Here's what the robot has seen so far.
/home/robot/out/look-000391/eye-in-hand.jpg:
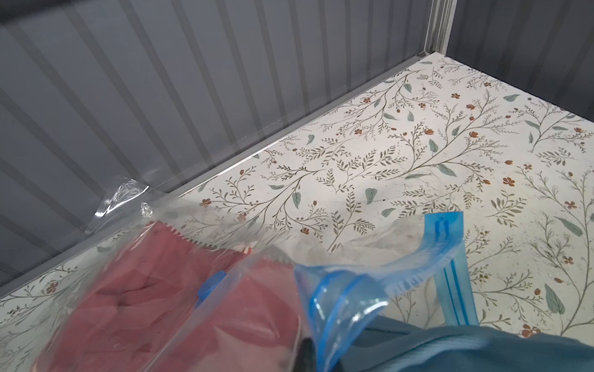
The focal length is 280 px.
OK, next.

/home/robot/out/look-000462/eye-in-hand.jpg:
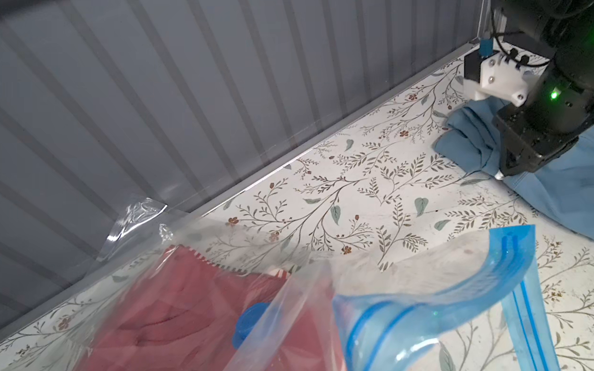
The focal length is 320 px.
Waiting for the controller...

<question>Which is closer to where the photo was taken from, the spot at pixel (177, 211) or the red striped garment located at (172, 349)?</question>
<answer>The red striped garment located at (172, 349).</answer>
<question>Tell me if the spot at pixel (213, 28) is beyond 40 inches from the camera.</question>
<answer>No.</answer>
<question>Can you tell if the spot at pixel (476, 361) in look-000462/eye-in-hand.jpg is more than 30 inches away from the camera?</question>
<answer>No.</answer>
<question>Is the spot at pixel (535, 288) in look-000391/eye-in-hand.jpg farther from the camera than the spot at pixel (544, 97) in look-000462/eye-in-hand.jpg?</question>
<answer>Yes.</answer>
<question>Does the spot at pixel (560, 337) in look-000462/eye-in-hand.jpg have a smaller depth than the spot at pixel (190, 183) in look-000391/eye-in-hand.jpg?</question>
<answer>Yes.</answer>
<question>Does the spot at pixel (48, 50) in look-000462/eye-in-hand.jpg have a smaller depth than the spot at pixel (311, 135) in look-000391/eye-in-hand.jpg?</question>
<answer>Yes.</answer>
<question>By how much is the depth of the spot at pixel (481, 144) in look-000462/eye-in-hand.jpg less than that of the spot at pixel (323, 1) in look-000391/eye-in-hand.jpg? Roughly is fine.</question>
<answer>3 inches.</answer>
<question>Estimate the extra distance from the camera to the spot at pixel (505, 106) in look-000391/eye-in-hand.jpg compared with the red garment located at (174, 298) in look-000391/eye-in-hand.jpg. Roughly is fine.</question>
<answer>6 inches.</answer>
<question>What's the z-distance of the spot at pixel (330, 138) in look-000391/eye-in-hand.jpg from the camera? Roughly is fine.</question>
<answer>21 inches.</answer>
